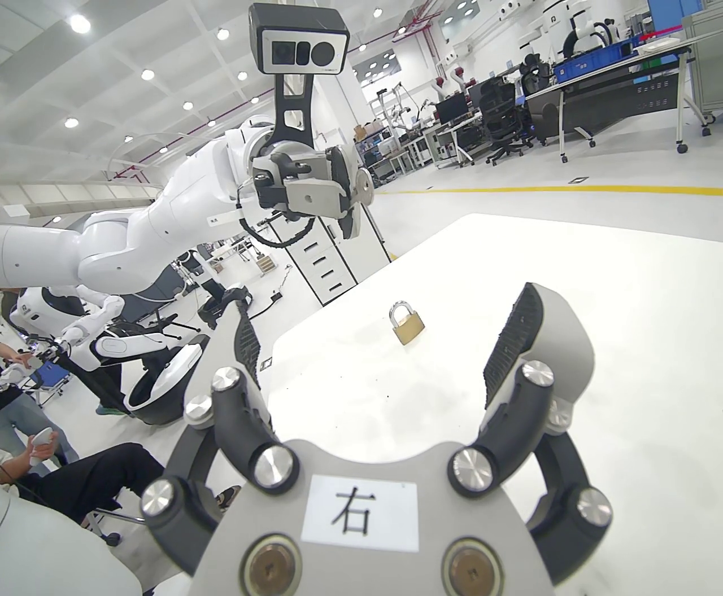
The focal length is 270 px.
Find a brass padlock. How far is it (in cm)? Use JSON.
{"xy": [410, 325], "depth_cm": 40.1}
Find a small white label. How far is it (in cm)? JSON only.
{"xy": [347, 512], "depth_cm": 5.0}
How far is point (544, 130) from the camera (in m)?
3.50
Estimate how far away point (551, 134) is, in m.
3.39
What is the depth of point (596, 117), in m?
2.51
